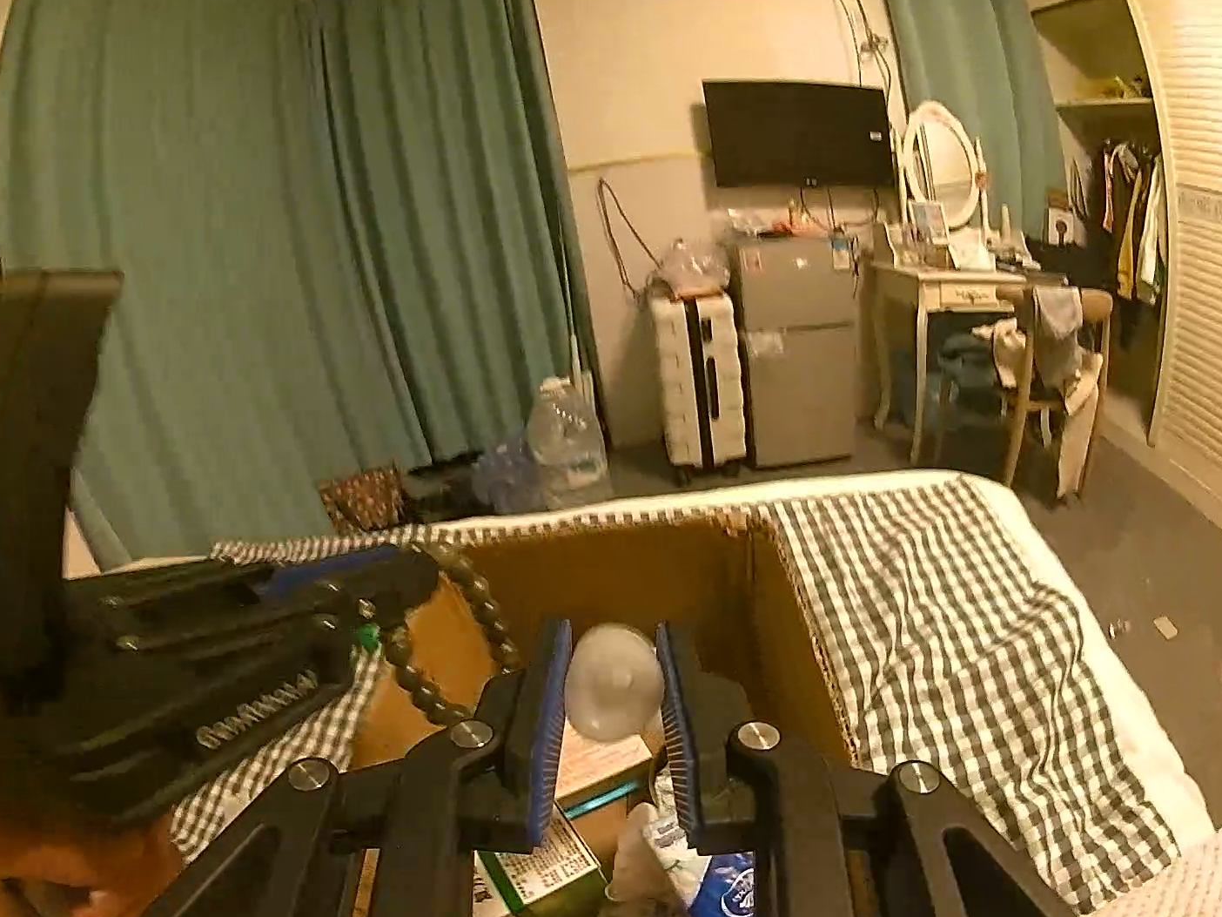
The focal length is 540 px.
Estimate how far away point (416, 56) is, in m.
1.49
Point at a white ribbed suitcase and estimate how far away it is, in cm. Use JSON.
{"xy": [697, 339], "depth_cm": 160.4}
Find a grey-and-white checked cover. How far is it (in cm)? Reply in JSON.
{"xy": [958, 661], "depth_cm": 34.3}
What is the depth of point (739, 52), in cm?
143.1
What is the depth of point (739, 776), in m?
0.07
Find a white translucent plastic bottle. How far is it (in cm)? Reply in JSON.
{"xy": [561, 429], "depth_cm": 163.4}
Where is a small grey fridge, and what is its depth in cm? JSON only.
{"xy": [794, 287], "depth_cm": 153.2}
